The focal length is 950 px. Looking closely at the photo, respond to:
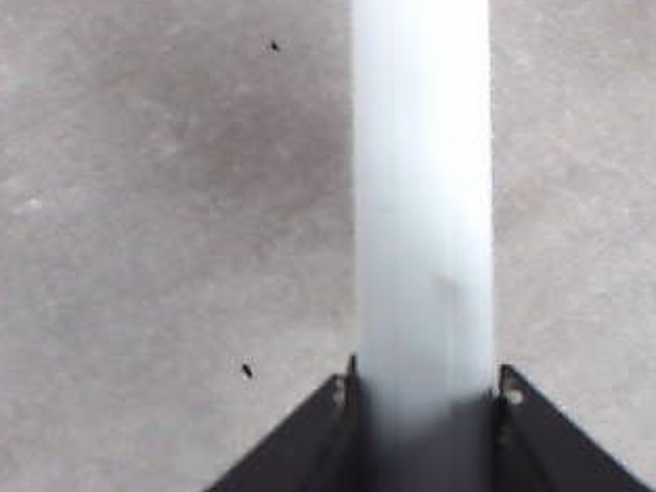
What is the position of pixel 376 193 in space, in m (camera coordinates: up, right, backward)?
(0.007, 0.006, -0.118)

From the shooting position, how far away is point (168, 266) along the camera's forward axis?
0.338 m

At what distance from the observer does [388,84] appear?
116 millimetres

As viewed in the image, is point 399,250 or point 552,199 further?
point 552,199

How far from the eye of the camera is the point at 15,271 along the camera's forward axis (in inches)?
13.38

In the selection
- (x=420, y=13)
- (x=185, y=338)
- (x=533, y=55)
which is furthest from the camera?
(x=533, y=55)

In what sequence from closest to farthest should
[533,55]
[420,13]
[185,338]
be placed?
[420,13], [185,338], [533,55]

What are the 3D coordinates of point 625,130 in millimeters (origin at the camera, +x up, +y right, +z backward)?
(43, 111, -347)

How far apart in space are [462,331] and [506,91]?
251 millimetres

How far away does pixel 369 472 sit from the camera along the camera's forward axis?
0.119m

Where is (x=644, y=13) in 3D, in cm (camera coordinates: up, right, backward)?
(9.1, 12.3, -35.9)

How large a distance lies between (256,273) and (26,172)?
0.089m

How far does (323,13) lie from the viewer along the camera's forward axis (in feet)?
1.184

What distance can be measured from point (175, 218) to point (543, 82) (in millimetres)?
145

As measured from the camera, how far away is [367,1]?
11.8 cm

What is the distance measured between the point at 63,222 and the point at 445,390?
0.253 meters

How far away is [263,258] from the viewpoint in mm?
337

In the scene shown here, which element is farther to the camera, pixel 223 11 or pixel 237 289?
pixel 223 11

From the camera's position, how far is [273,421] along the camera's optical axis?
0.323 meters

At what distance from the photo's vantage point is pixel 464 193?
0.116 m

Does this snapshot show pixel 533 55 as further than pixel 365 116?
Yes

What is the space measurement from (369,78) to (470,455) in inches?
1.90
